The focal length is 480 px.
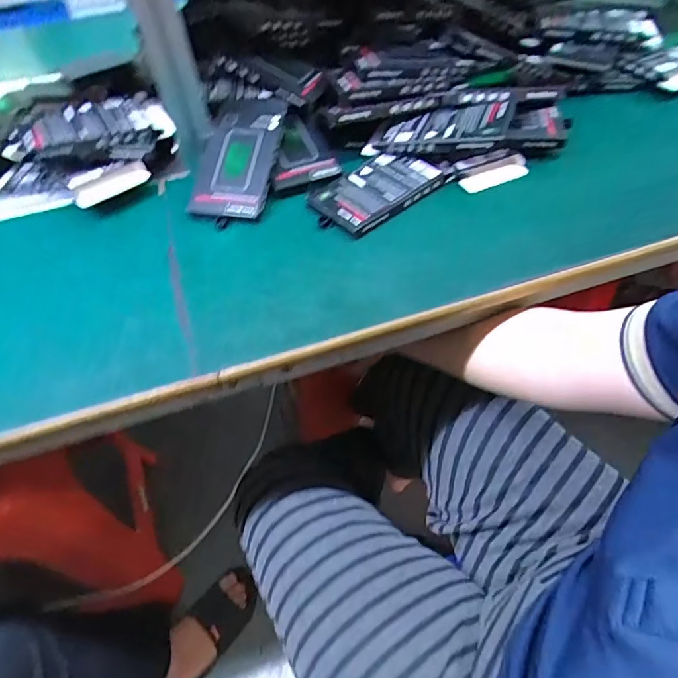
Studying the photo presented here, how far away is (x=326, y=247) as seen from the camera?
474 mm

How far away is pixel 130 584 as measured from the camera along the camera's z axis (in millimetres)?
815

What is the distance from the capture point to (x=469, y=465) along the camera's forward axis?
523 millimetres

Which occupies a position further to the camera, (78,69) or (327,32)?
(78,69)

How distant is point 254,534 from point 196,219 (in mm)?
340

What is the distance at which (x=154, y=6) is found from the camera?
451mm

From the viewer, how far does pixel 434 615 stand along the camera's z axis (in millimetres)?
435

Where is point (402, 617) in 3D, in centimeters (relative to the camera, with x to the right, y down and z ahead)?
(5.6, 24.7, 43.0)

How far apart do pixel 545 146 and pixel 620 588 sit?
44.1cm

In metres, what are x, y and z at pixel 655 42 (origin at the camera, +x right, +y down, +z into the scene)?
(0.404, -0.378, 0.618)

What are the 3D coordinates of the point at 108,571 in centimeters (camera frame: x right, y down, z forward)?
(-36.0, 36.4, 75.8)

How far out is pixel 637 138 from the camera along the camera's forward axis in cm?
63.2

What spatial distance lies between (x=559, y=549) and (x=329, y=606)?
21.5 centimetres

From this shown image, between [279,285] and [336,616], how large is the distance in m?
0.304

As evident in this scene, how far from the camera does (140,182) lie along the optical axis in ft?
1.748

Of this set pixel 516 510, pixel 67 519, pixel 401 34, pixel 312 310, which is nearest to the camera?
pixel 312 310

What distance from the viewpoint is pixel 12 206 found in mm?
559

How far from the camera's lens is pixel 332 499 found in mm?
529

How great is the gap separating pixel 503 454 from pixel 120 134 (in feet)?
1.743

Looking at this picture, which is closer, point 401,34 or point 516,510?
point 516,510

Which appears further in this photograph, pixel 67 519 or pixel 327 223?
pixel 67 519

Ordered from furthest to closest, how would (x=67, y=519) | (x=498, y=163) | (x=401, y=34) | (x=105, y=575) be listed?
1. (x=105, y=575)
2. (x=67, y=519)
3. (x=401, y=34)
4. (x=498, y=163)

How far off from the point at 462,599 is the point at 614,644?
0.254 metres
